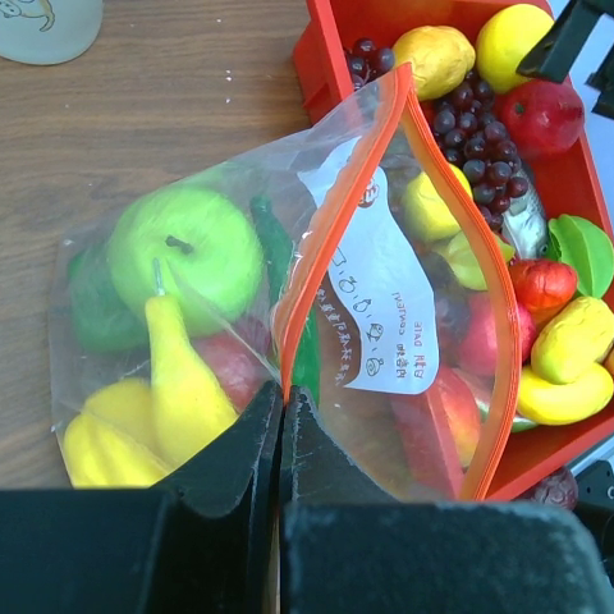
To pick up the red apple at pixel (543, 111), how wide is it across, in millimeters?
73 mm.
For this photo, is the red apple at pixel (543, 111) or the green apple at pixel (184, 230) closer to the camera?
The green apple.
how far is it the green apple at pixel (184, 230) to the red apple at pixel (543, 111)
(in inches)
15.0 in.
